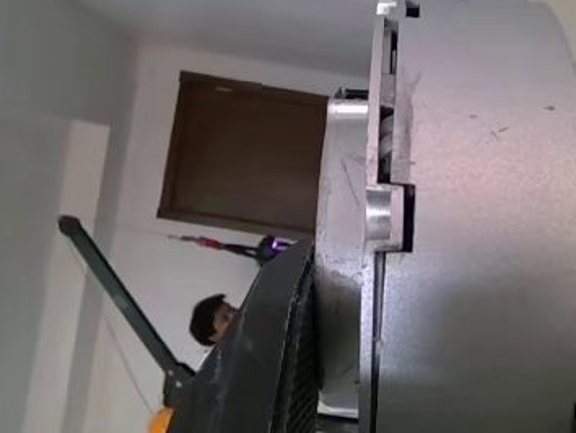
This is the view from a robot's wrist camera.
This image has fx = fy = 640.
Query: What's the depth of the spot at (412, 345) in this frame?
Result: 7.5 cm
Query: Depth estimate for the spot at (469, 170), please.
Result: 7.3 cm
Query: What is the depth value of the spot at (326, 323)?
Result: 8.6 cm
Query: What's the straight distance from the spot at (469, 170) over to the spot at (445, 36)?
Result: 2.3 cm
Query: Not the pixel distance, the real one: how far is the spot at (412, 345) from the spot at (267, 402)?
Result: 1.8 cm
